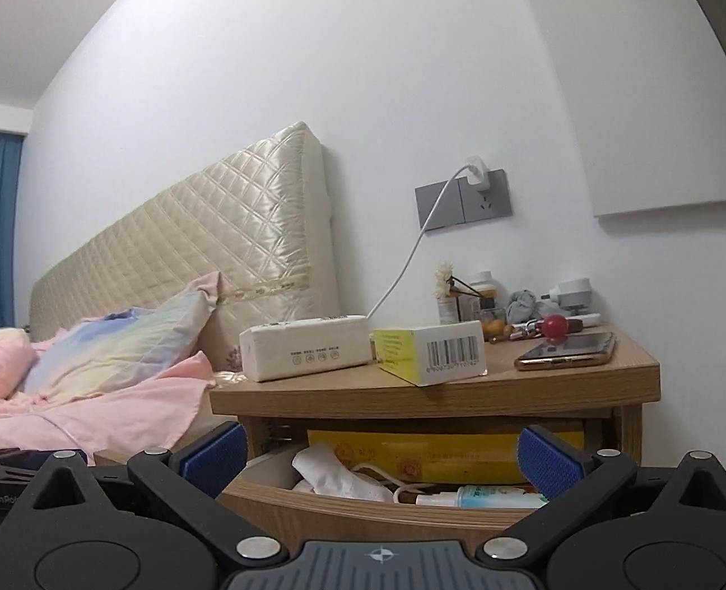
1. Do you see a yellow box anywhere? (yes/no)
Yes
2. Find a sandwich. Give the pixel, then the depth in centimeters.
Not in frame
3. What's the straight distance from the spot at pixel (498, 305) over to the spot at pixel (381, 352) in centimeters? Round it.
33 centimeters
